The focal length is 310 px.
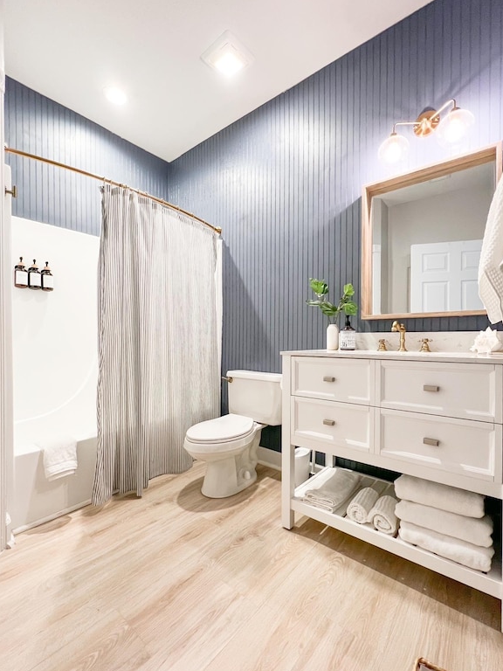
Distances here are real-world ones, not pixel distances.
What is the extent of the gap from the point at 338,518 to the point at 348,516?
0.05 metres

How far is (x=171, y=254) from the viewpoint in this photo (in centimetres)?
219

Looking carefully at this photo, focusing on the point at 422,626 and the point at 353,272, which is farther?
the point at 353,272

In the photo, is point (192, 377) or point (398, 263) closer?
point (398, 263)

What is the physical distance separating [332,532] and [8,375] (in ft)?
5.80

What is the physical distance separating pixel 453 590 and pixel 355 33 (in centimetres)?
287

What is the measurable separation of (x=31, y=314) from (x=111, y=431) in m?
1.15

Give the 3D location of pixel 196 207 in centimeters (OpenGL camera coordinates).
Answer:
(-51, 118, -289)

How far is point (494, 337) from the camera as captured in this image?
1.29 meters

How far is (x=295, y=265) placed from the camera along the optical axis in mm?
2233

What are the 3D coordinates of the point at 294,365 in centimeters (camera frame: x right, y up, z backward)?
(22, -16, -159)

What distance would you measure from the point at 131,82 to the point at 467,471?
2996 mm

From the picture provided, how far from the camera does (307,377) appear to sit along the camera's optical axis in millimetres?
1545

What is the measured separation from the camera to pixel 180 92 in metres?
2.30

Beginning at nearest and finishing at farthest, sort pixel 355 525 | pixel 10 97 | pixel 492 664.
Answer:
pixel 492 664
pixel 355 525
pixel 10 97

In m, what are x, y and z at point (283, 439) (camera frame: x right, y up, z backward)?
(0.17, -0.55, -1.62)

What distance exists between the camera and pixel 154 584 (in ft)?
4.04

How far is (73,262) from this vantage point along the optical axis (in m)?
2.47

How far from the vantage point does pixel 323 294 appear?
6.31 feet

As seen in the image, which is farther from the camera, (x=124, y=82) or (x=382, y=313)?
(x=124, y=82)

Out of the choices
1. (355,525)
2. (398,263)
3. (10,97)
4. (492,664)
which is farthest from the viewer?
(10,97)

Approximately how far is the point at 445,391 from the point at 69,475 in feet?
6.23

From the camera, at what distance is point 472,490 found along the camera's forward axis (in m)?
1.12
